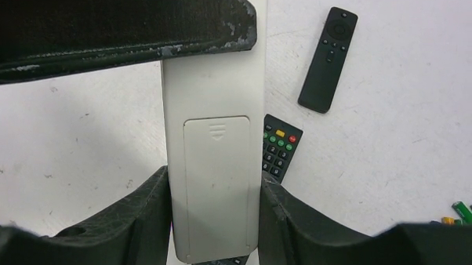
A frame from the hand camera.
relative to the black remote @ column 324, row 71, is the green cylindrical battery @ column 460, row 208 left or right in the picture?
Right.
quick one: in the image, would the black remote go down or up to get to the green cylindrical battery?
Down.
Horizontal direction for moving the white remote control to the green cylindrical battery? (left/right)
Right.
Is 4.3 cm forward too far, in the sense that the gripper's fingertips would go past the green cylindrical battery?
No.
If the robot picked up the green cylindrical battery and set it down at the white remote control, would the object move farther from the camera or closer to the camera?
Closer.
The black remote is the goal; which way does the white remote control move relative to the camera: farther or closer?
Farther.
